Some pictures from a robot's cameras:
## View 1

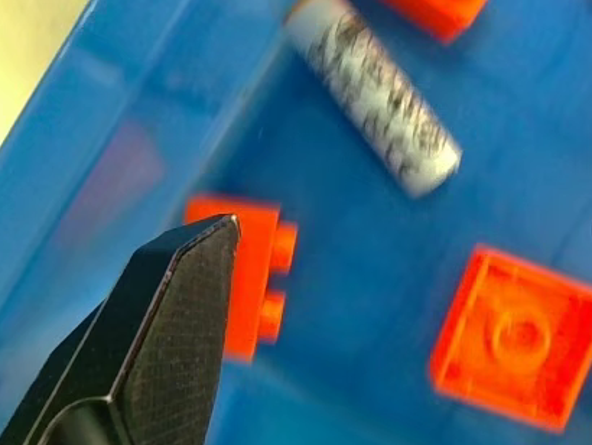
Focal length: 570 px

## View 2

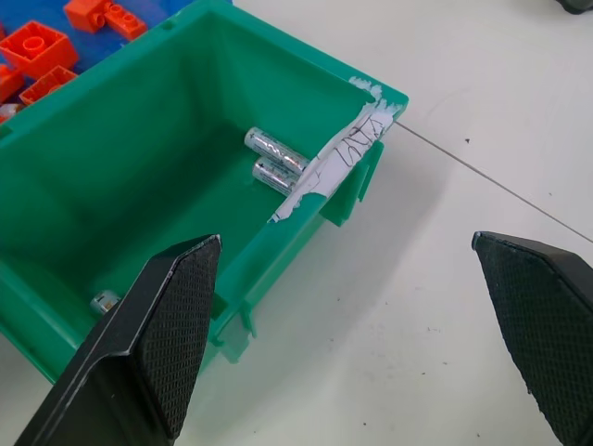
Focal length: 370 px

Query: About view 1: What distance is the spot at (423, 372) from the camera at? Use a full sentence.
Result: The camera sees the spot at (423, 372) at a depth of 13.0 centimeters.
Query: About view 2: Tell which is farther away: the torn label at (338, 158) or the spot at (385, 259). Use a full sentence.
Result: Out of the torn label at (338, 158) and the spot at (385, 259), the one further from the camera is the spot at (385, 259).
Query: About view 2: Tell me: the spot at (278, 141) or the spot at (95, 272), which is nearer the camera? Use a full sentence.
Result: Of the spot at (278, 141) and the spot at (95, 272), the lower depth value goes to the spot at (95, 272).
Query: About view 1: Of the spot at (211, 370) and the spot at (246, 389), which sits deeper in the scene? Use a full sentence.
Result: Of the spot at (211, 370) and the spot at (246, 389), the camera is farther from the spot at (246, 389).
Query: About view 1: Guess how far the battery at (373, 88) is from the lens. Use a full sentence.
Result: The image puts the battery at (373, 88) at a depth of 12.0 centimeters.
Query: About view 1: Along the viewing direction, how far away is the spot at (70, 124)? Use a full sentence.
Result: Looking through the camera, the spot at (70, 124) is about 8.1 centimeters away.
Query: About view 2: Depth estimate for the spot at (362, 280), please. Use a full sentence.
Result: The spot at (362, 280) appears at a camera distance of 21.2 centimeters.
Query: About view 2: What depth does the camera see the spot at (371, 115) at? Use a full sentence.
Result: The z-distance from the camera to the spot at (371, 115) is 17.4 centimeters.
